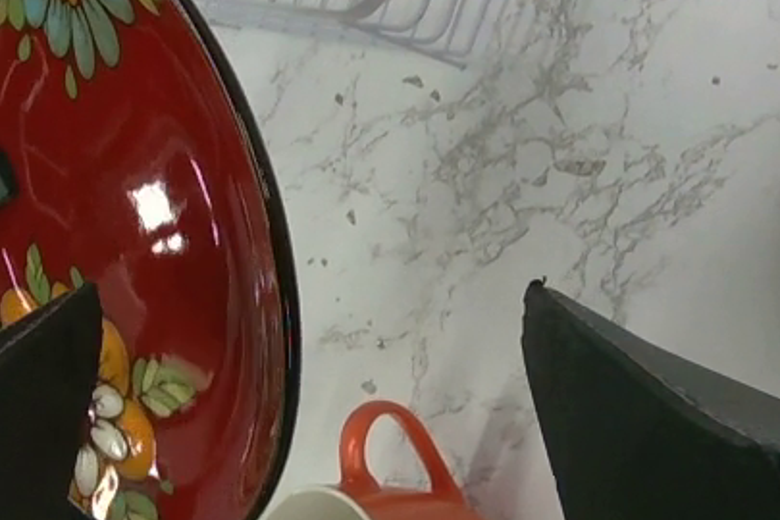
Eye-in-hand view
If the red floral plate seen at column 60, row 52 must leave the photo by the nearest side, which way does it travel, right or left?
left

If a grasp were aimed at the exact centre of this view, on which side of the gripper would the teal flower seen at column 74, row 0 be, right or left?
left

